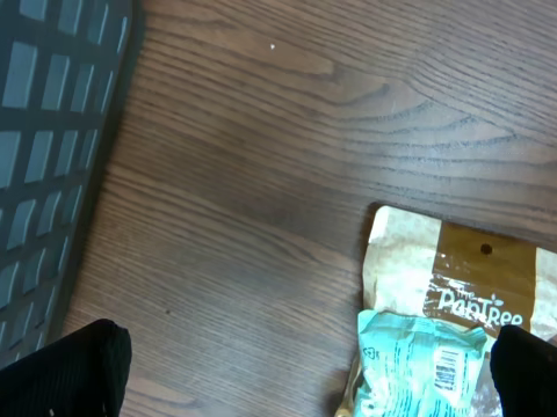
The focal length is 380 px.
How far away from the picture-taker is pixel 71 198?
23.6 cm

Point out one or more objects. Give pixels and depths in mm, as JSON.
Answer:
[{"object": "tan snack pouch", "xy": [478, 272], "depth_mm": 234}, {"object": "teal wrapped bar", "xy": [426, 365], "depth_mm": 228}, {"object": "grey basket", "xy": [13, 162], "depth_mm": 170}]

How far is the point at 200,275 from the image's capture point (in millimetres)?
293

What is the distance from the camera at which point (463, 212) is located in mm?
258

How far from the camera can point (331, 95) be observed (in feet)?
0.844

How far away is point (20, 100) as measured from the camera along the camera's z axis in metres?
0.160

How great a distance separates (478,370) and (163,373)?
238mm

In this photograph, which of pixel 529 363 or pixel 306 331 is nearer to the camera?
pixel 529 363

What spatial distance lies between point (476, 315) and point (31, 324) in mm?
280

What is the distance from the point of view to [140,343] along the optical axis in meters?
0.311

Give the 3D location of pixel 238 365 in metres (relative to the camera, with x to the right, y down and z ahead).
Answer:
(-0.032, 0.125, 0.302)

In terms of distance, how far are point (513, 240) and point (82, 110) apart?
279mm

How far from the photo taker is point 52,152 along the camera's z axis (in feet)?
0.646

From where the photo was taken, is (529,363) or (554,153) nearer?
(529,363)

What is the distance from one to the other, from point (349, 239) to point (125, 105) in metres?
0.188

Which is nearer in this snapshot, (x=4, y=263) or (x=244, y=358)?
(x=4, y=263)

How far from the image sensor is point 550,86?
0.236 metres

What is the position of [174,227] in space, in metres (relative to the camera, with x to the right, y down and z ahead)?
(-0.077, 0.014, 0.289)
